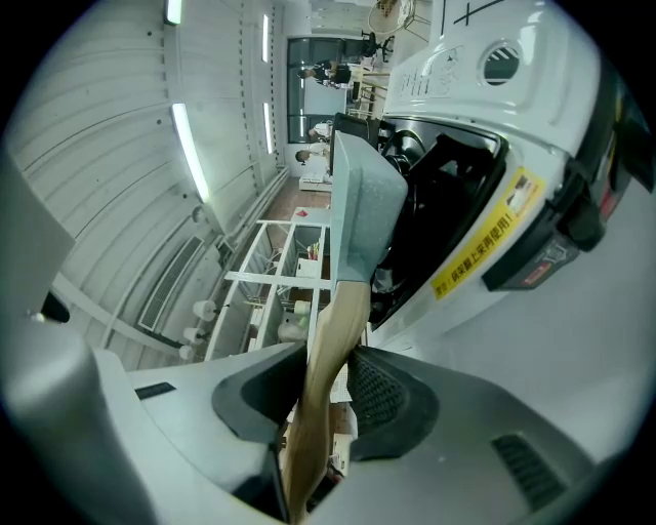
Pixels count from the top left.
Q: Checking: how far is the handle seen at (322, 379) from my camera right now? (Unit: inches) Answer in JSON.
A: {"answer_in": 3.4}
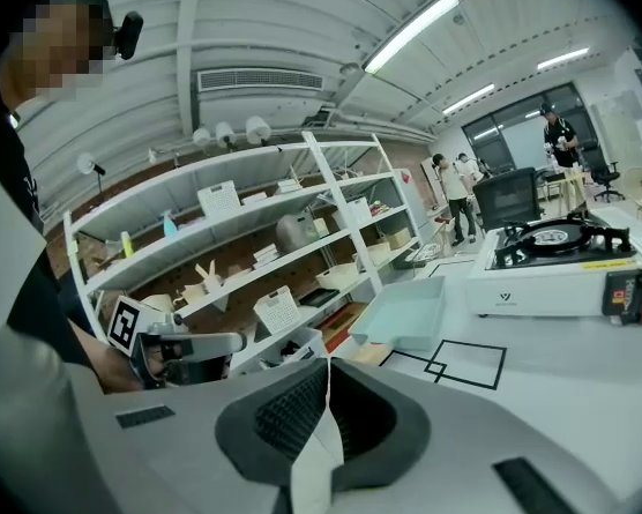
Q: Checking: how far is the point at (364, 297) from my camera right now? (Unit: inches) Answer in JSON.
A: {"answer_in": 83.1}
